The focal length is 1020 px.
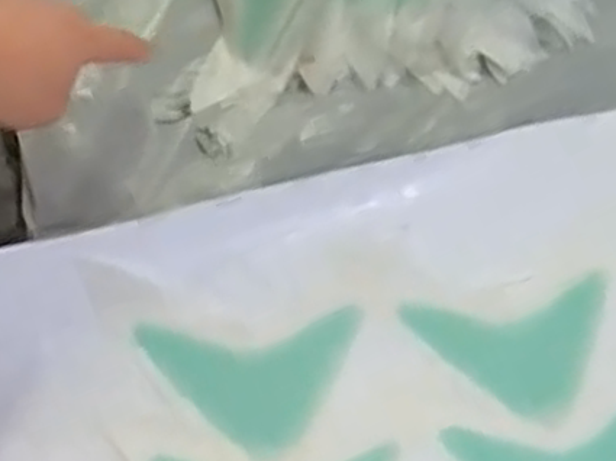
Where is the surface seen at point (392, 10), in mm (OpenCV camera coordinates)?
(54, -141, 649)

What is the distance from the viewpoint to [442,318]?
57.1cm

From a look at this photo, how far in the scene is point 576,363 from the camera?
1.888 ft

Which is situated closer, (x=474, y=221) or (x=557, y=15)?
(x=474, y=221)

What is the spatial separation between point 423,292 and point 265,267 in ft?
0.293

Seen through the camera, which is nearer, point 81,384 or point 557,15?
point 81,384

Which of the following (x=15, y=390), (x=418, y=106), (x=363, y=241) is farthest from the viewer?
(x=418, y=106)

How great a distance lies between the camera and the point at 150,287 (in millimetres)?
544

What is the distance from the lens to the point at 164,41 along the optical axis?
64.1cm

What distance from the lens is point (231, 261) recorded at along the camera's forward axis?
55.3cm

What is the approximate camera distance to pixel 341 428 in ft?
1.772

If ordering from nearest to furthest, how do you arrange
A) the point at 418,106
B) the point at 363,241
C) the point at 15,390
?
the point at 15,390 < the point at 363,241 < the point at 418,106

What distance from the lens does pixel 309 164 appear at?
0.593m

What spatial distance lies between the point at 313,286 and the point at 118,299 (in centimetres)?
10.6

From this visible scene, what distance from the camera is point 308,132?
0.607 m

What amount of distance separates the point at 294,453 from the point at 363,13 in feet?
0.913

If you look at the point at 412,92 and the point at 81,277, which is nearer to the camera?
the point at 81,277

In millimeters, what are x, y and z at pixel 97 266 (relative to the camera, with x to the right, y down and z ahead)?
(-111, 19, 538)

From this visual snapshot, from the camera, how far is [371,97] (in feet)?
2.080

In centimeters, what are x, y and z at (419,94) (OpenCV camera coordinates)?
(7.1, -8.6, 64.7)

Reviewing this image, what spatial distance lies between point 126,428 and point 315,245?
139 millimetres

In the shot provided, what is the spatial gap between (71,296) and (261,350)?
105 millimetres

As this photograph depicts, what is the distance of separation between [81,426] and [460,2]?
13.92 inches
